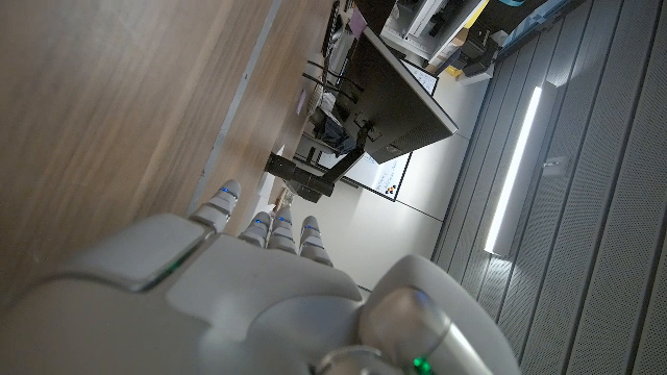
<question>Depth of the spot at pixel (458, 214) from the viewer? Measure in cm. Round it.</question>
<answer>roughly 218 centimeters</answer>
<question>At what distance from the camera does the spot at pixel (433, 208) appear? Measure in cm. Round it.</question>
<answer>roughly 234 centimeters</answer>
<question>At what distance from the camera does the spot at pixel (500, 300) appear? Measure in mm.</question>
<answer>roughly 1495 millimeters</answer>
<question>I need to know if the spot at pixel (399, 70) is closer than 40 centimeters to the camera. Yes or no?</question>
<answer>no</answer>
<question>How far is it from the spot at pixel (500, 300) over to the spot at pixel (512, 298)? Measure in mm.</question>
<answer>roughly 80 millimeters</answer>
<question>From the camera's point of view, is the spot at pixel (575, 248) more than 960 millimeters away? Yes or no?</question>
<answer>yes</answer>
